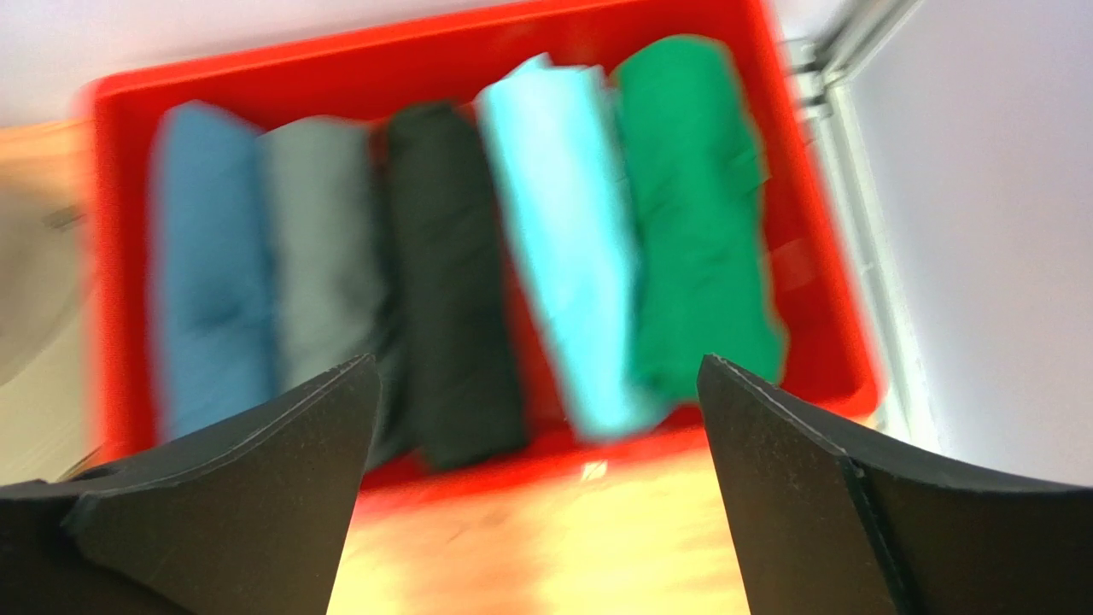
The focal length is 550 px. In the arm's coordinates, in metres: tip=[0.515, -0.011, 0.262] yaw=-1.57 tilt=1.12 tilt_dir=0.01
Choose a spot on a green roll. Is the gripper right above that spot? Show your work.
Green roll: at (692, 148)
Going straight down, the gripper lands at: (544, 413)
Offset right in the image ≈ 0.092 m
Offset up in the image ≈ 0.156 m
Image right, in the arm's axes = (cos(yaw), sin(yaw)) = (cos(-1.57), sin(-1.57)) = (0.001, -1.000)
Image up, in the arm's axes = (-sin(yaw), cos(yaw)) = (1.000, 0.001)
Move = offset right * image right + offset up * image up = 0.092 * (0.001, -1.000) + 0.156 * (1.000, 0.001) = (0.156, -0.092) m
Goal = tip + move = (0.515, -0.011) + (0.156, -0.092) = (0.671, -0.103) m
Distance to move = sqrt(0.156^2 + (-0.092)^2) = 0.181 m
Lined up (within 0.02 m)? 0.181 >= 0.02, so no
